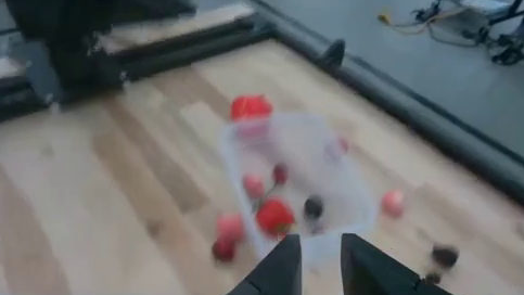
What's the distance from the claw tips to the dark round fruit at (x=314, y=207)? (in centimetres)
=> approximately 31.0 cm
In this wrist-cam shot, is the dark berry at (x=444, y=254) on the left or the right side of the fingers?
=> right
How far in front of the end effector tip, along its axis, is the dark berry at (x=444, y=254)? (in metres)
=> approximately 0.244 m
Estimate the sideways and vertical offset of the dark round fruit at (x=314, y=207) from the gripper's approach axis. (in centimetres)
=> 2.0 cm to the right and 11.5 cm down
